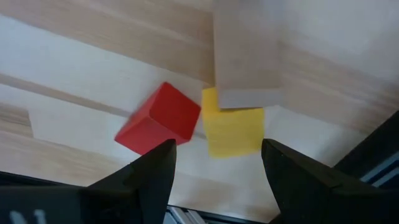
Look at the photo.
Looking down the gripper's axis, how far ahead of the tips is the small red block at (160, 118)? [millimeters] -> 7 mm
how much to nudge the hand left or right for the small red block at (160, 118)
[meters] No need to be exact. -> left 0.03 m
